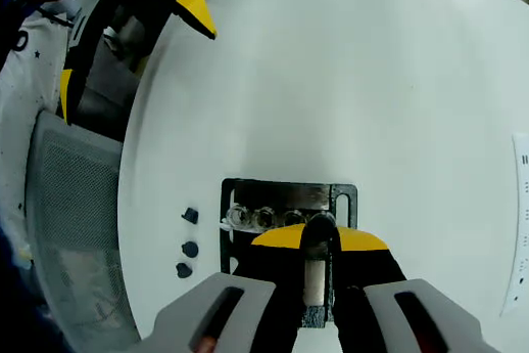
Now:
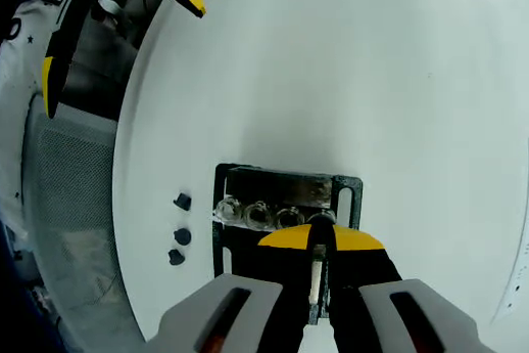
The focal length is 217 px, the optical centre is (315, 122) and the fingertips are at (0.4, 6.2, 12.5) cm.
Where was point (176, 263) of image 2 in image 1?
[183, 276]
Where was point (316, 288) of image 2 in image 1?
[317, 289]
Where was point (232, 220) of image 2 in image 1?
[240, 226]
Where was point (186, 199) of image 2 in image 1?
[193, 213]
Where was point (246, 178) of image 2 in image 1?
[252, 188]
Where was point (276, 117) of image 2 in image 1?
[273, 133]
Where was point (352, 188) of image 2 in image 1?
[348, 195]
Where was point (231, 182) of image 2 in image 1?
[238, 192]
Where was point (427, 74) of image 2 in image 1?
[409, 86]
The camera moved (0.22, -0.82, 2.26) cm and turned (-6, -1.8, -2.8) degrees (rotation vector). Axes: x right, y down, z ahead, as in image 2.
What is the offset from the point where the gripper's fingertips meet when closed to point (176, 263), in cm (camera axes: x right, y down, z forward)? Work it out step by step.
Match in image 1: (183, 276)
Lens distortion: large, but it mostly cancels out here
Corrected for the turn = (183, 276) rotated by (6, 1.8, 2.8) degrees = (194, 236)
Parallax in y = 236 − 263 = -27 px
Pixels from centre = 236 − 122 = 114 px
Depth = (focal length × move down − pixels from centre × move ahead) / parallax = (217 × (-0.82) − 114 × 2.26) / (-27) = (-177.94 − 257.64) / (-27) = -435.58 / (-27) = 16.1 cm
Right of the camera ≈ -15.1 cm
Down from the camera ≈ 15.2 cm
Offset = (right, down, depth) − fingertips = (-15.1, 15.2, 16.1) − (0.4, 6.2, 12.5) = (-15.5, 9.0, 3.6) cm
Is that point where the fingertips would close? no
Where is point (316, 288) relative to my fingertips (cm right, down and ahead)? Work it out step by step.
Match in image 1: (317, 289)
Lens distortion: large, but it mostly cancels out here
Corrected for the turn = (317, 289) rotated by (6, 1.8, 2.8) degrees = (316, 256)
Parallax in y = 256 − 288 = -32 px
Pixels from centre = 256 − 122 = 134 px
Depth = (focal length × move down − pixels from centre × move ahead) / parallax = (217 × (-0.82) − 134 × 2.26) / (-32) = (-177.94 − 302.84) / (-32) = -480.78 / (-32) = 15.0 cm
Right of the camera ≈ 0.0 cm
Down from the camera ≈ 14.4 cm
Offset = (right, down, depth) − fingertips = (0.0, 14.4, 15.0) − (0.4, 6.2, 12.5) = (-0.4, 8.2, 2.5) cm
Is that point where the fingertips would close? no
